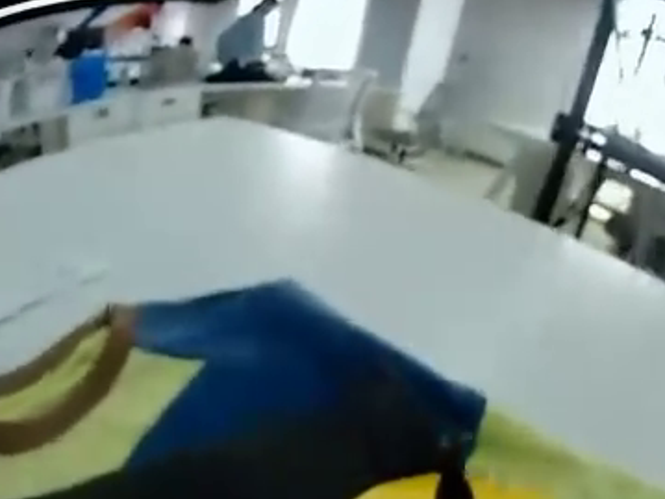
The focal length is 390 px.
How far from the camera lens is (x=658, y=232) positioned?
1446 mm

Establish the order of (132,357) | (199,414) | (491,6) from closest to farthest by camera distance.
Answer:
(199,414) < (132,357) < (491,6)

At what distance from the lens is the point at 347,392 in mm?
176

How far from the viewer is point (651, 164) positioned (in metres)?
0.417

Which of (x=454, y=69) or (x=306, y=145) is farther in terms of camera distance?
(x=454, y=69)

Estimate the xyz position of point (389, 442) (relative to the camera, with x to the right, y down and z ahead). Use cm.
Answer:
(2.1, 8.0, 15.1)

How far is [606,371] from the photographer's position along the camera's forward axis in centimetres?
19.9

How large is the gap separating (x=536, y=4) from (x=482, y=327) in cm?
476.4

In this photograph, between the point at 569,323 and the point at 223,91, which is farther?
the point at 223,91

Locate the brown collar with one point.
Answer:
[47, 405]

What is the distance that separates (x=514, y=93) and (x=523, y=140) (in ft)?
8.823

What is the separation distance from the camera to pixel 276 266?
29.4cm

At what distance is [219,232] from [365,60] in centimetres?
445.1

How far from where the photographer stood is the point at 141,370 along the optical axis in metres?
0.182

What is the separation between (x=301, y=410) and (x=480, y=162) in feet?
15.231

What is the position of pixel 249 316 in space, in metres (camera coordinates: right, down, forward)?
(-0.050, 0.037, 0.226)

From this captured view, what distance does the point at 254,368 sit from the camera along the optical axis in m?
0.189

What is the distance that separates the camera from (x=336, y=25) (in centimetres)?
477.5
